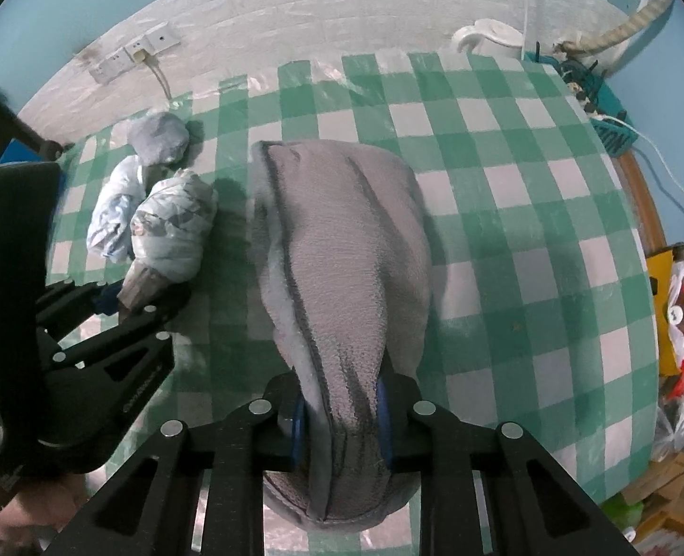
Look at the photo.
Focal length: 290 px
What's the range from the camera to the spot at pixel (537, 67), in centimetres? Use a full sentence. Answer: The estimated depth of the spot at pixel (537, 67) from the camera is 19.1 centimetres.
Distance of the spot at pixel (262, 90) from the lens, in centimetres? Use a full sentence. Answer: The spot at pixel (262, 90) lies at roughly 22.0 centimetres from the camera.
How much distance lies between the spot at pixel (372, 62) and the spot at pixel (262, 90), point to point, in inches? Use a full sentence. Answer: The vector from the spot at pixel (372, 62) to the spot at pixel (262, 90) has a length of 4.1 inches.
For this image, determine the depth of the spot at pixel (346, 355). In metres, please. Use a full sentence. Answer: The spot at pixel (346, 355) appears at a camera distance of 0.103 metres.
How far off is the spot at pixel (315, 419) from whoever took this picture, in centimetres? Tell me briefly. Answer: The spot at pixel (315, 419) sits 8.9 centimetres from the camera.
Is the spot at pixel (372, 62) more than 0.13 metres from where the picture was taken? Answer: yep
